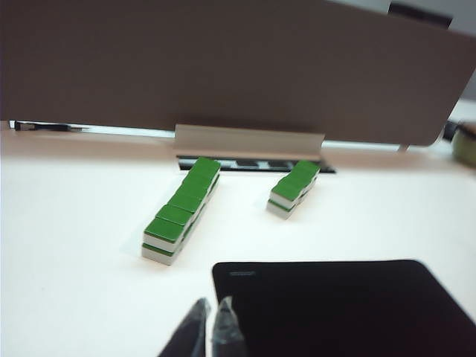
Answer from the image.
Is the green-topped tile near (171,213) less than 20 cm from where the fingers end? Yes or no? No
